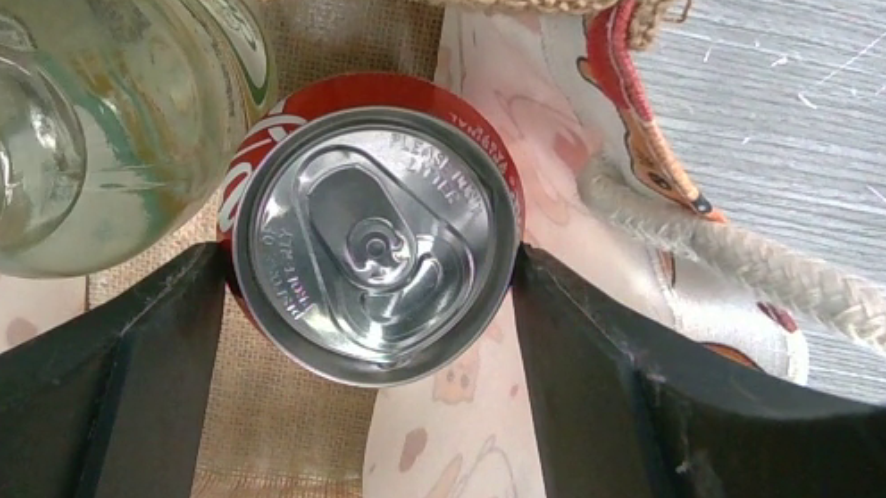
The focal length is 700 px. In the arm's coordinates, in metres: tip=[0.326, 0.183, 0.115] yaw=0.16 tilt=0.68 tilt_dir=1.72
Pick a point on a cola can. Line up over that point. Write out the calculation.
Cola can: at (370, 218)
Going straight down, the gripper lands at: (367, 261)
Gap right in the picture: about 0.000 m
Gap up in the picture: about 0.014 m
Picture right, in the arm's axes = (cos(yaw), sin(yaw)) = (cos(0.16), sin(0.16)) = (0.987, 0.159)
Picture up, in the arm's axes = (-sin(yaw), cos(yaw)) = (-0.159, 0.987)
Move = gap right * picture right + gap up * picture up = 0.000 * (0.987, 0.159) + 0.014 * (-0.159, 0.987) = (-0.002, 0.014) m
Goal = tip + move = (0.326, 0.183) + (-0.002, 0.014) = (0.324, 0.197) m
Length of the move = sqrt((-0.002)^2 + 0.014^2) = 0.014 m
Lined up to begin with (within 0.02 m)? 0.014 < 0.02, so yes
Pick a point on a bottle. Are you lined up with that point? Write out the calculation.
Bottle: at (56, 106)
Going straight down, the gripper lands at: (367, 261)
Gap right in the picture: about -0.048 m
Gap up in the picture: about 0.037 m
Picture right, in the arm's axes = (cos(yaw), sin(yaw)) = (cos(0.16), sin(0.16)) = (0.987, 0.159)
Picture up, in the arm's axes = (-sin(yaw), cos(yaw)) = (-0.159, 0.987)
Move = gap right * picture right + gap up * picture up = -0.048 * (0.987, 0.159) + 0.037 * (-0.159, 0.987) = (-0.053, 0.029) m
Goal = tip + move = (0.326, 0.183) + (-0.053, 0.029) = (0.273, 0.212) m
Length of the move = sqrt((-0.053)^2 + 0.029^2) = 0.060 m
Lined up (within 0.02 m)? 0.060 >= 0.02, so no
